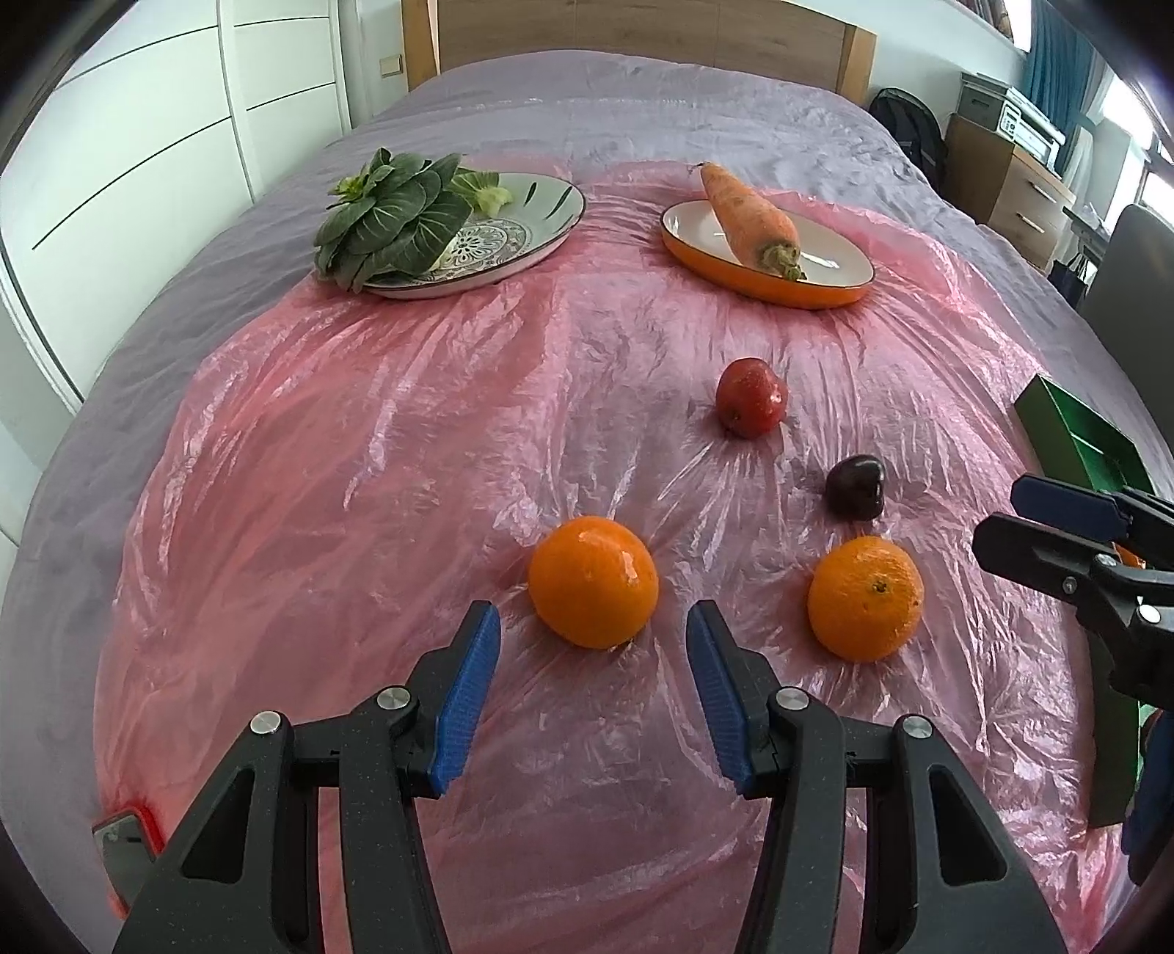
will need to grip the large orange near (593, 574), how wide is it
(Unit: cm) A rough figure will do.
4cm
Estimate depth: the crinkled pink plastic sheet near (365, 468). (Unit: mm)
161mm
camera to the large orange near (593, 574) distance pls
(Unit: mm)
127mm
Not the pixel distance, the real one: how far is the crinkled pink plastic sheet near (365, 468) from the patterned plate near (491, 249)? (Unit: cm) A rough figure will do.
22cm
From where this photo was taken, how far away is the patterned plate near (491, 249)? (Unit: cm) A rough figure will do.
29cm
